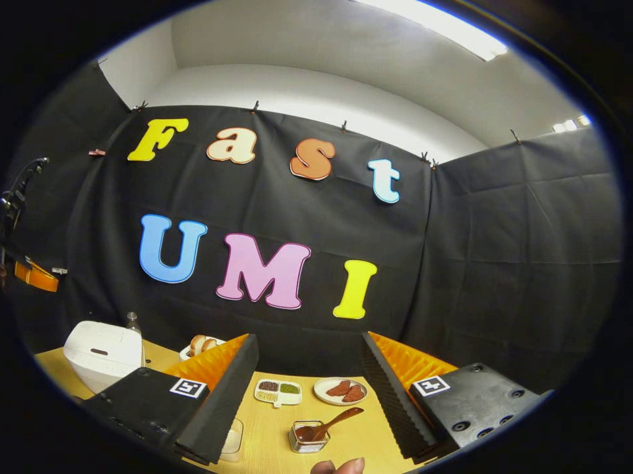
What's the distance to point x=247, y=286 from the camera position?
Answer:
0.82 m.
Let me know the depth of point x=436, y=146.
Answer:
1.41 m.
Distance of point x=373, y=228 from the lens?
Answer:
0.99 m.
how far away is point x=391, y=168 from the camera in this shot
Answer:
1.09 m.
What's the distance to point x=335, y=133 from the camera position?
Answer:
1.07 m.
From this vantage point, how far off is point x=175, y=131?
Answer:
0.80 m.
how far point x=436, y=146 from point x=172, y=145
Answer:
1.87 m.
